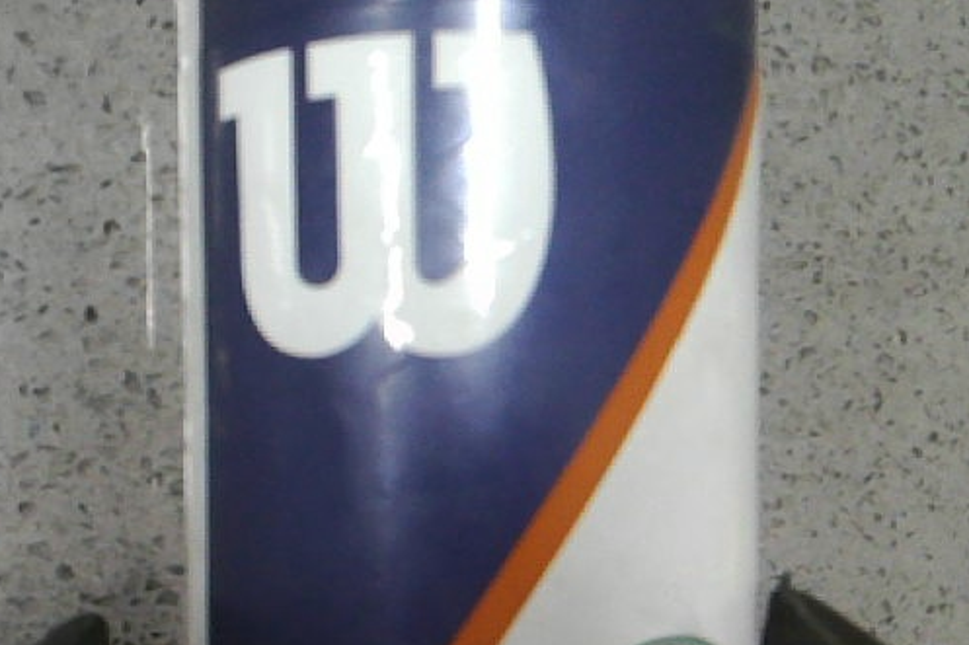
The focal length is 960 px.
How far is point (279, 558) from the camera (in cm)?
8.6
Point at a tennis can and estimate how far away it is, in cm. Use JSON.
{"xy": [468, 180], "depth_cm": 7.9}
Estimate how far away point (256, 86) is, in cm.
8.3
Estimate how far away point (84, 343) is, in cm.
14.3
